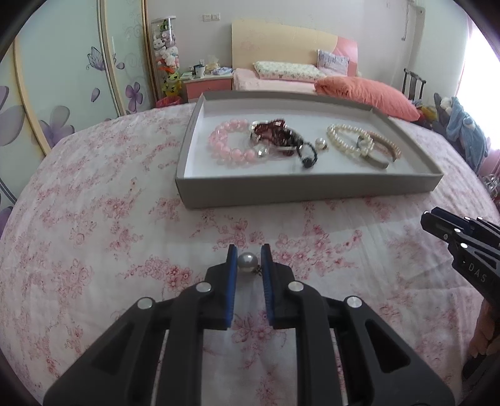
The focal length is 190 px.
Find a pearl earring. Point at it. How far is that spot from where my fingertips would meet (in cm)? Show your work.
Where the fingertips would meet: at (248, 253), depth ~ 13.1 cm
Pearl earring: at (247, 260), depth ~ 11.9 cm
Ahead = object depth - fingertip depth = 11.9 - 13.1 = -1.2 cm
Right of the fingertips ~ -0.1 cm
Down from the fingertips ~ 0.1 cm
Straight-line distance = sqrt(ahead**2 + right**2 + down**2) = sqrt((-1.2)**2 + (-0.1)**2 + 0.1**2) = 1.2 cm
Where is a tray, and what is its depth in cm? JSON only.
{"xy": [309, 194], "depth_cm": 15.6}
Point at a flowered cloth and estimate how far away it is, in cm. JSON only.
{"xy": [94, 219], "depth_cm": 14.6}
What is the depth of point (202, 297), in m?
0.069
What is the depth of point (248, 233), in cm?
14.4
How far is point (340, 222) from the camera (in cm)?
15.2
